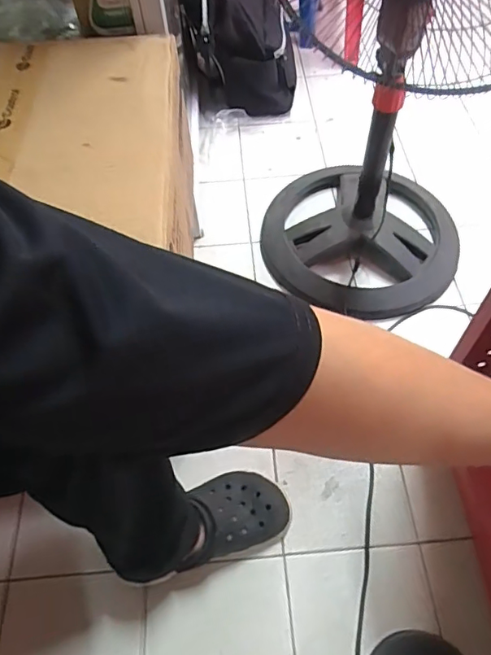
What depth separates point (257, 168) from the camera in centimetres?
123.3

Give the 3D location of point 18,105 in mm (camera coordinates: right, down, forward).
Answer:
(-291, -286, 635)

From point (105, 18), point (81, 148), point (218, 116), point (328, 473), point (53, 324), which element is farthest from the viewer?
point (218, 116)

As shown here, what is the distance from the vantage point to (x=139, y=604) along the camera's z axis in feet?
2.49

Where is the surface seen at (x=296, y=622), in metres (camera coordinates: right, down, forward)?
(0.071, 0.404, 0.749)

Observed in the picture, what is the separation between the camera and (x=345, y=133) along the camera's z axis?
4.335ft

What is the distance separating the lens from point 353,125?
1331 millimetres

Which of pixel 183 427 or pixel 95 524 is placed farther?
pixel 95 524

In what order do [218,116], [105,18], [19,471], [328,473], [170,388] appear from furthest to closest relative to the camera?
[218,116] > [328,473] > [105,18] > [19,471] > [170,388]

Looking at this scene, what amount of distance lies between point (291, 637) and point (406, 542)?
21.2 centimetres

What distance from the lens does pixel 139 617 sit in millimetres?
750

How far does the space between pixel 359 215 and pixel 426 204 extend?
18.1cm

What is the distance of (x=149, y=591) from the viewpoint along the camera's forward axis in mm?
767

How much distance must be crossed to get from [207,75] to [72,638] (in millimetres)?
1276

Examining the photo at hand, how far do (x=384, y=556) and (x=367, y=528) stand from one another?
43 mm

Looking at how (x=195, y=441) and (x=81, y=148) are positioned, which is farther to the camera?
(x=81, y=148)

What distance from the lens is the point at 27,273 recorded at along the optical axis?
0.16 m

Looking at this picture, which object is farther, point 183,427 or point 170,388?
point 183,427

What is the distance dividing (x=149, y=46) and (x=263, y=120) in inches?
27.48

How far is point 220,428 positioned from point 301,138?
1177 millimetres

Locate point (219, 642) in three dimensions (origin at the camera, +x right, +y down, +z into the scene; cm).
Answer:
(-3.4, 41.4, 72.1)

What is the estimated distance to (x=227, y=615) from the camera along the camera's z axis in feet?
2.42

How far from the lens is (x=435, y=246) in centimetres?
105.1
